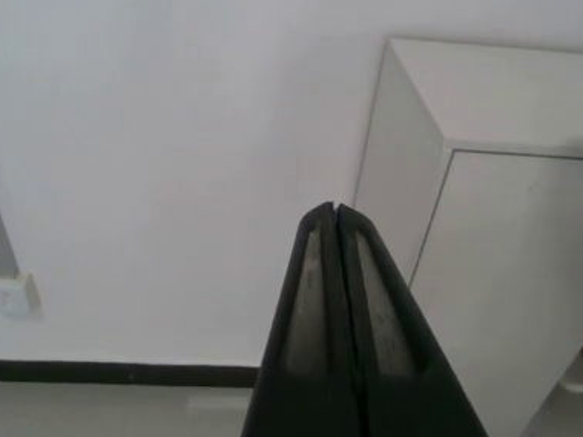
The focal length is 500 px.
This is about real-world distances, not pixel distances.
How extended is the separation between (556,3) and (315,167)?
28.5 cm

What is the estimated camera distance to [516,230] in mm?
363

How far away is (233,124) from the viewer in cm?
54.3

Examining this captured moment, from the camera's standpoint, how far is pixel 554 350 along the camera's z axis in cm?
46.1

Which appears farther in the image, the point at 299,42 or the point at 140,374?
the point at 140,374

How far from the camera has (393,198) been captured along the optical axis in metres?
0.435

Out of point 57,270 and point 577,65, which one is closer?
point 577,65

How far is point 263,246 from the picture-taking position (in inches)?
25.10

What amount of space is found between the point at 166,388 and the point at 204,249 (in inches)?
11.23

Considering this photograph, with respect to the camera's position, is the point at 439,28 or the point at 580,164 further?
the point at 439,28

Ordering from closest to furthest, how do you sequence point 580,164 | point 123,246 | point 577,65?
point 580,164, point 577,65, point 123,246

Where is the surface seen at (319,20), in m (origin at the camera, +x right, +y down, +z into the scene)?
(0.027, -0.188, 0.488)

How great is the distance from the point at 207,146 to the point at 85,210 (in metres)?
0.172

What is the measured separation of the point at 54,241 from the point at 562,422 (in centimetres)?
73.6

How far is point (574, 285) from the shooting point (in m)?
0.407

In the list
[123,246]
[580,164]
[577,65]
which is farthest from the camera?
[123,246]

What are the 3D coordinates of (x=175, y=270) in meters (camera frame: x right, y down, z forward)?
(-0.151, 0.068, 0.656)

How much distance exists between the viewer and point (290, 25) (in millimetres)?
489

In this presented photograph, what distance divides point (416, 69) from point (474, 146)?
0.427 ft

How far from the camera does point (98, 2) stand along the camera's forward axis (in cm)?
47.1

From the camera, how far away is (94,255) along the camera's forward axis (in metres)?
0.636

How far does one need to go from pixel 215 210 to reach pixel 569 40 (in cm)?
41.8

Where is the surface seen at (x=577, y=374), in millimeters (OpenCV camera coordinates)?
(329, 180, 567)
